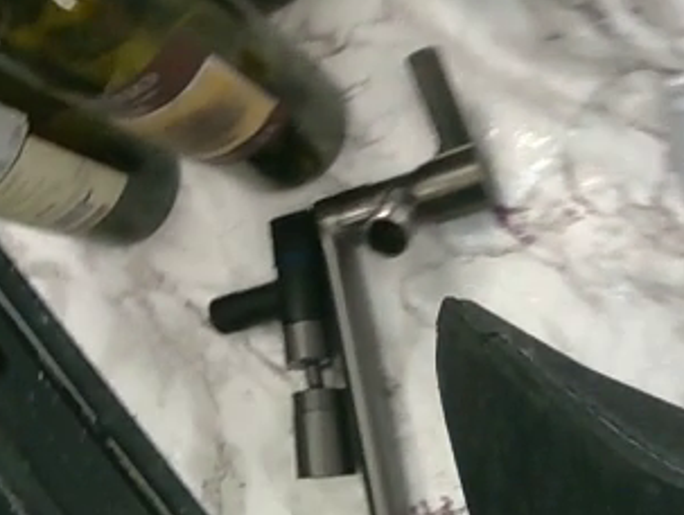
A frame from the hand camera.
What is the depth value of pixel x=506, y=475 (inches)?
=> Maybe 4.7 inches.
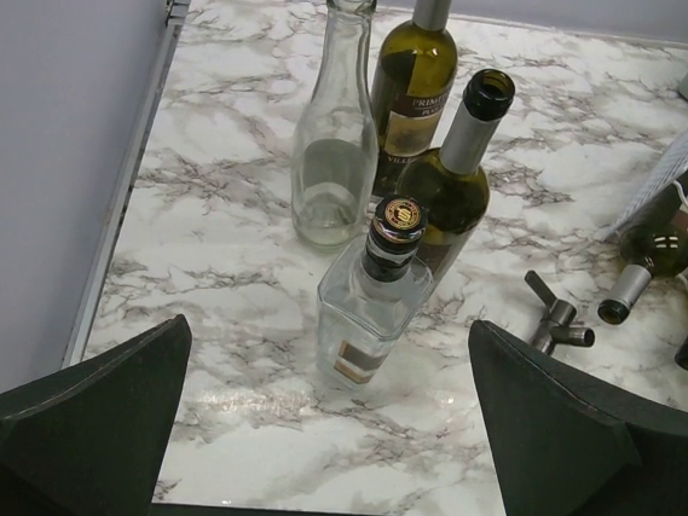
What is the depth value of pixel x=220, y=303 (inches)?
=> Maybe 20.0 inches.
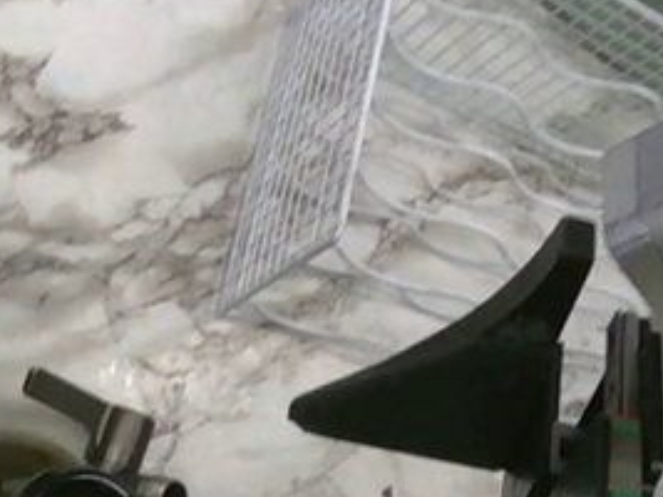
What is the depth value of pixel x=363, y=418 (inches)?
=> Maybe 13.2 inches.
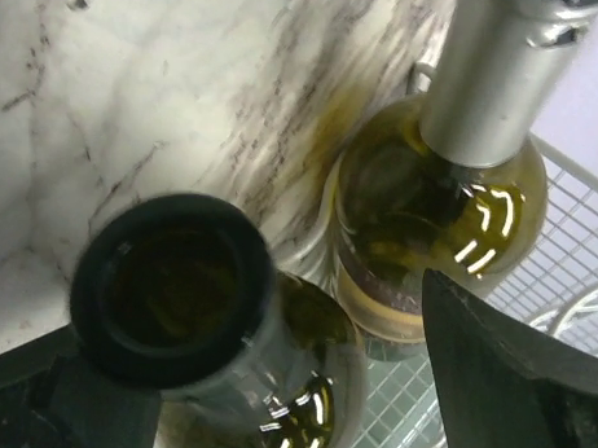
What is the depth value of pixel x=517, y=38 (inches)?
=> Maybe 3.7 inches.
